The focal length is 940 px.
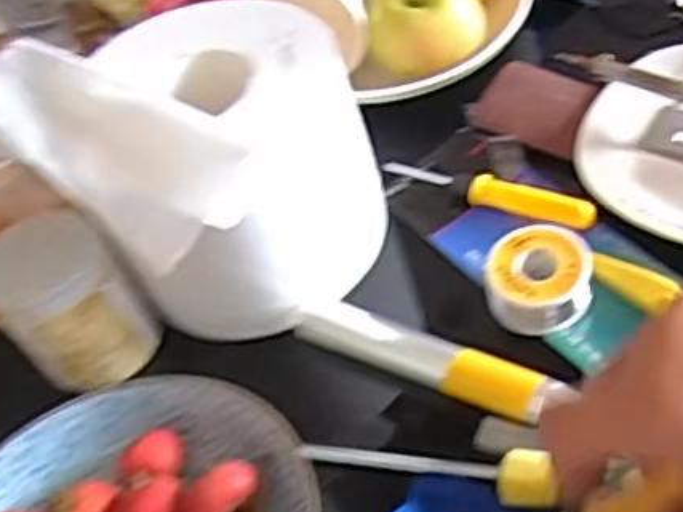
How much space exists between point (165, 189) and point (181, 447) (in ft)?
0.413

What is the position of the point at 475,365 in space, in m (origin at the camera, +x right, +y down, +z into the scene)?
(0.068, 0.055, 0.472)

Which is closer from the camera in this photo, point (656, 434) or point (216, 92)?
point (656, 434)

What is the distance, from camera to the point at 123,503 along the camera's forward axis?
46.2 cm

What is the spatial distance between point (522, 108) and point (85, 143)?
248 millimetres

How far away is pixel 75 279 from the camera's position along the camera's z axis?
50.3cm

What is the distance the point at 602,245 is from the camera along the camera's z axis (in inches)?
20.10

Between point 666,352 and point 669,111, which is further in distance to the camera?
point 669,111

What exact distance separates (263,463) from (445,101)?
25.7 cm

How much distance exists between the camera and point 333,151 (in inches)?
20.86

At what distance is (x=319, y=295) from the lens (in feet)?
1.694

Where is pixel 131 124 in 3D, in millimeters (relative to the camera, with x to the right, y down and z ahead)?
(-94, -63, 465)

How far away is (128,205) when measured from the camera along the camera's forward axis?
17.62 inches

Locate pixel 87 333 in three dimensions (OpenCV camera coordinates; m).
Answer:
(-0.122, 0.037, 0.513)

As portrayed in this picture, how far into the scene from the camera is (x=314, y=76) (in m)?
0.503

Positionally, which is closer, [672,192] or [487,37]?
[672,192]

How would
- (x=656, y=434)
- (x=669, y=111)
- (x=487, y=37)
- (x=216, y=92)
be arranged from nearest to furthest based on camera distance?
(x=656, y=434) → (x=216, y=92) → (x=669, y=111) → (x=487, y=37)

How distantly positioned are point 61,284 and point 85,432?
0.238ft

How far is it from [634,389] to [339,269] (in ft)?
0.846

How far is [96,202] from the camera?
461mm

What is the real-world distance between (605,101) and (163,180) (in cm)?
26.8

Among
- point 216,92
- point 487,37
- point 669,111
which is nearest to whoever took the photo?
point 216,92

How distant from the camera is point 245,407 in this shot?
47.6 cm
